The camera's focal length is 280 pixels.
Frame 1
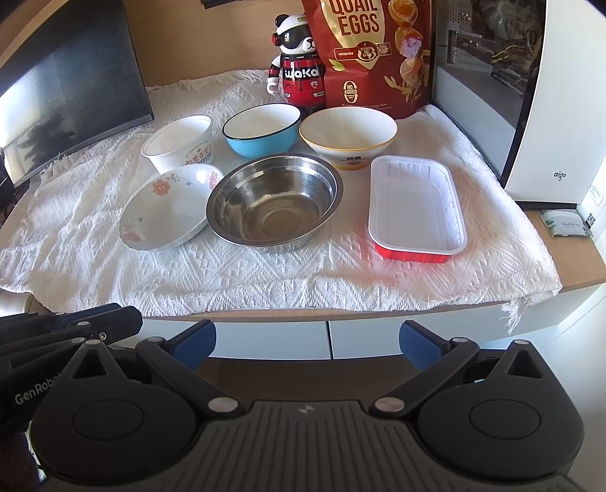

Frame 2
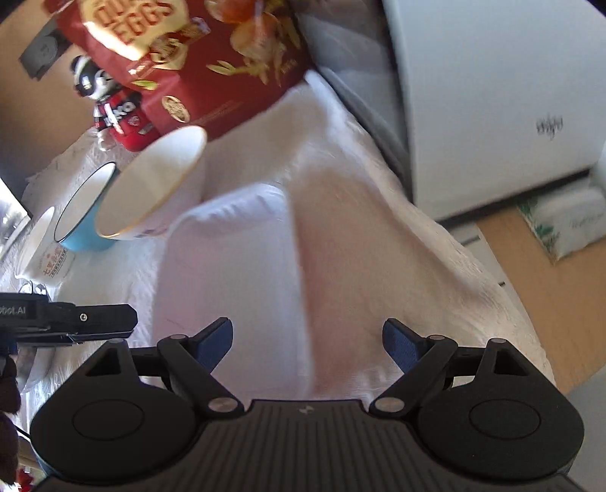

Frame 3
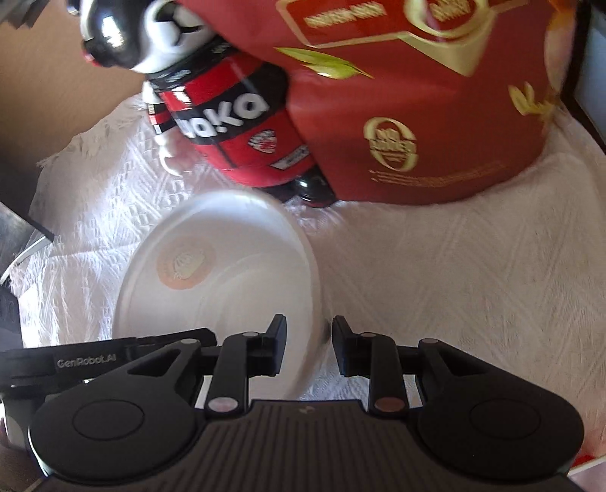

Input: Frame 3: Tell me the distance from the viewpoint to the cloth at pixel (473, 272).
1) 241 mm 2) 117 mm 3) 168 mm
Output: 3)
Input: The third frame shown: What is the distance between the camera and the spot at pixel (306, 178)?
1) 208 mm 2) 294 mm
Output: 1)
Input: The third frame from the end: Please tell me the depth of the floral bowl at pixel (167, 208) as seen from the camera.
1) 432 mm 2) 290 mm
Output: 1)
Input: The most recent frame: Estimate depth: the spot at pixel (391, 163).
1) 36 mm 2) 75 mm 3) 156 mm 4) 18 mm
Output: 3)
